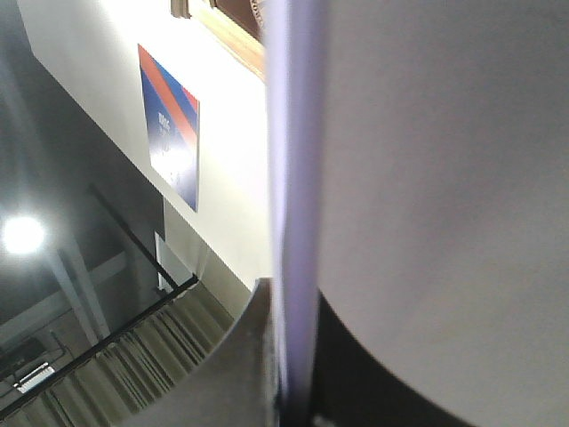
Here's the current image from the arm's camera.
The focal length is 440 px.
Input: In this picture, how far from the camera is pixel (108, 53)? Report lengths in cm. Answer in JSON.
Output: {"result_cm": 147.0}
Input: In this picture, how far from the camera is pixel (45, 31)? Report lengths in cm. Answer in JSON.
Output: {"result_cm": 181.8}
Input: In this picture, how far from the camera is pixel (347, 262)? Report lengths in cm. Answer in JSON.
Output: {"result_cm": 44.5}
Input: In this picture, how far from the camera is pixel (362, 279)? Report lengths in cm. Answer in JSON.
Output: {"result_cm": 44.8}
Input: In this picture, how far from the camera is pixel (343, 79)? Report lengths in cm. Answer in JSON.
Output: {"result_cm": 36.1}
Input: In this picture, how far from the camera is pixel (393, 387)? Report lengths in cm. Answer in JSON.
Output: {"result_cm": 7.0}
